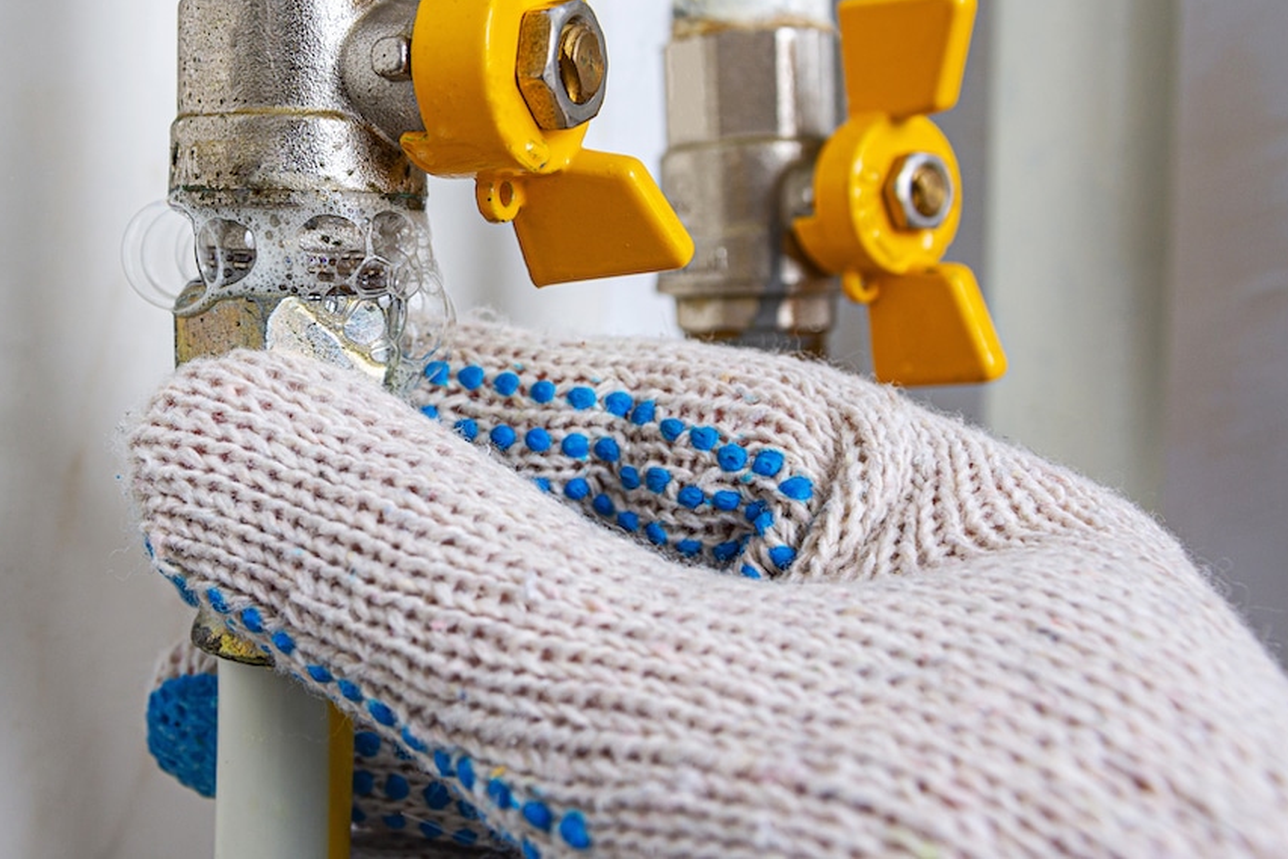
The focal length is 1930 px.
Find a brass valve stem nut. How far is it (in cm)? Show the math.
Position in the image: (562, 65)
Edge pixels: (560, 3), (562, 130)
Apparent size = √((562 - 560)² + (130 - 3)²) = 127 px
True size ≈ 1.5 cm
Distance from the camera = focal length · true size / apparent size = 1930 · 1.5 / 127 = 22.8 cm
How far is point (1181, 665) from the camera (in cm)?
18.3
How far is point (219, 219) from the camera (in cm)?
23.0
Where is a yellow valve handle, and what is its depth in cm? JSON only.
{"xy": [476, 38], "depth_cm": 21.6}
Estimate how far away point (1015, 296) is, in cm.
39.7
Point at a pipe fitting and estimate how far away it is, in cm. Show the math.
Position in the image: (772, 172)
Edge pixels: (748, 30), (751, 343)
Apparent size = √((751 - 748)² + (343 - 30)²) = 313 px
True size ≈ 5.0 cm
Distance from the camera = focal length · true size / apparent size = 1930 · 5.0 / 313 = 30.8 cm
